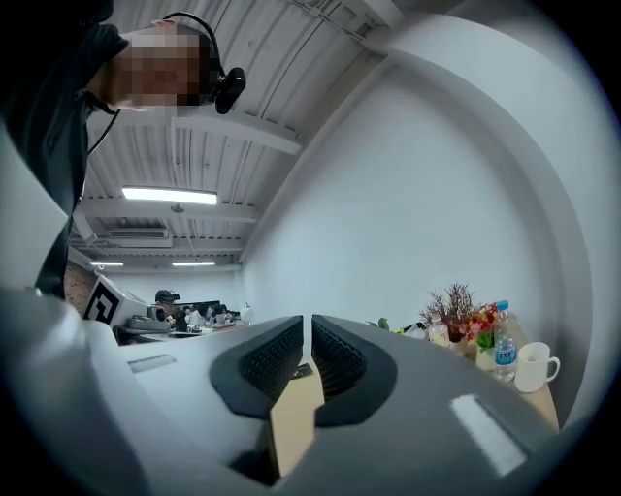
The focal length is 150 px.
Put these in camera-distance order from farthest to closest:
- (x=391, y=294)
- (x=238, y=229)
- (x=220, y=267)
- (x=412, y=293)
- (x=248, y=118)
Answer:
(x=220, y=267)
(x=238, y=229)
(x=248, y=118)
(x=391, y=294)
(x=412, y=293)

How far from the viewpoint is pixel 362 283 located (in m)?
1.063

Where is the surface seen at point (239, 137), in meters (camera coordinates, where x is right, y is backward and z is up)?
(-0.748, -1.227, 1.136)

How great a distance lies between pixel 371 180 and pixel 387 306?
2.971ft

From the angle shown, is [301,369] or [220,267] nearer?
[301,369]

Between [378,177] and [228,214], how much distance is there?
246.1 cm

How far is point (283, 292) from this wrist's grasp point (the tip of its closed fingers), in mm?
2109

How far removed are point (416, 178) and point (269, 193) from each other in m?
2.009

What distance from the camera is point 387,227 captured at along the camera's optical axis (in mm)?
908

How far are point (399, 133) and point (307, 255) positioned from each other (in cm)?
138.7

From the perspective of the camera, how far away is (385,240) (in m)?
0.920

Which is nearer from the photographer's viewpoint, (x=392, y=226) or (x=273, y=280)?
(x=392, y=226)

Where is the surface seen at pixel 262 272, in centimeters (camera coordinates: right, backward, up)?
(-96.2, -278.9, -52.8)

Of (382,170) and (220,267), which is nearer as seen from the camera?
(382,170)

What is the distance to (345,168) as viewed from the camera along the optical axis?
1.167 m

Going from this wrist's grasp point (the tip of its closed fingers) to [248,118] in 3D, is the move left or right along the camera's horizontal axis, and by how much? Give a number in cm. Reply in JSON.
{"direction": "left", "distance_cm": 65.1}

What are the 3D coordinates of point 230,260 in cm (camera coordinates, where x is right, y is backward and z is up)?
(-266.8, -448.1, -46.7)

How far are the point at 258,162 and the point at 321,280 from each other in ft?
5.918

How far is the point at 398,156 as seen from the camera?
80.4cm

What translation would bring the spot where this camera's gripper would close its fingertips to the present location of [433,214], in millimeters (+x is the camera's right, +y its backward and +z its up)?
(690, -567, 230)

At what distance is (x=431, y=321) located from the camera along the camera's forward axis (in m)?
0.366

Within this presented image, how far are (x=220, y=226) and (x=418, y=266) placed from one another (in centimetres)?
365.1

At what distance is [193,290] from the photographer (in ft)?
12.149

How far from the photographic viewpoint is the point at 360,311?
1067 mm

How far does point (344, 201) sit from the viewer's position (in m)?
1.190

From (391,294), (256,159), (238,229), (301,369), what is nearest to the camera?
(301,369)

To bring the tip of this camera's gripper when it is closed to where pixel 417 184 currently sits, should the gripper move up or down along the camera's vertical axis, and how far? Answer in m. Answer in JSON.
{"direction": "up", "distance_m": 0.424}
